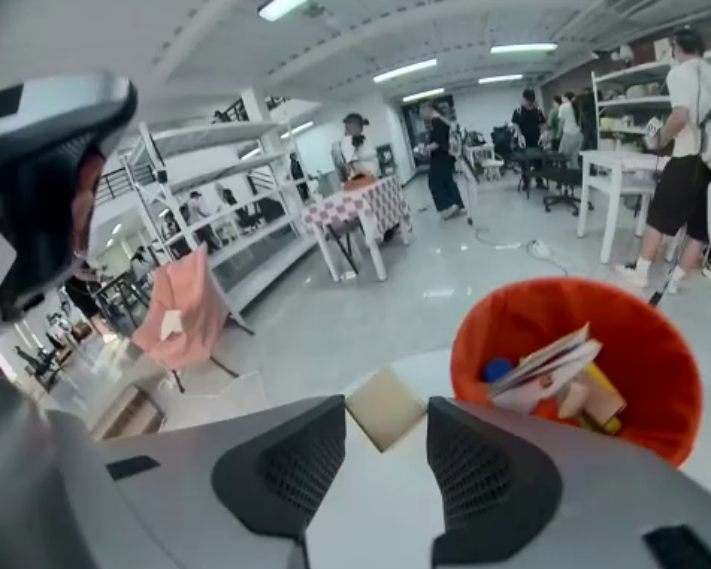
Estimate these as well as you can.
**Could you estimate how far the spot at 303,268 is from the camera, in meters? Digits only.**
2.80

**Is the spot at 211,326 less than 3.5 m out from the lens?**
yes

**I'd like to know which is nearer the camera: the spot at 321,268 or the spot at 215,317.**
spot at 215,317

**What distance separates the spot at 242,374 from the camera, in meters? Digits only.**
1.50

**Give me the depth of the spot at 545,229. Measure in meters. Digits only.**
1.72

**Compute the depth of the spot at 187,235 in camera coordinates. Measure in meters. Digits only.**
1.61

